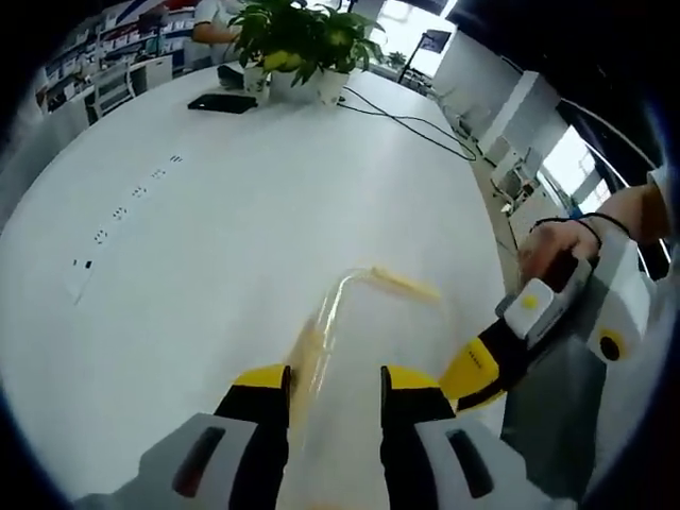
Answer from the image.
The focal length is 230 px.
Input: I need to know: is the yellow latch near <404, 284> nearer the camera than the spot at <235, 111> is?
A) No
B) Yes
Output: B
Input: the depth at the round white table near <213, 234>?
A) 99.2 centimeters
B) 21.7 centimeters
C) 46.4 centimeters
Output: B
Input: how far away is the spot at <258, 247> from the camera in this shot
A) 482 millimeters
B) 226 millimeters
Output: B
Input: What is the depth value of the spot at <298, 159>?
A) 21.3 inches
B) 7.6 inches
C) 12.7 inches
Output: C
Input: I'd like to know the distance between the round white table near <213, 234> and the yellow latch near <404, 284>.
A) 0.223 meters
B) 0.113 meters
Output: A
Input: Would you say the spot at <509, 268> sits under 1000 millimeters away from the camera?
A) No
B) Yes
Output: A
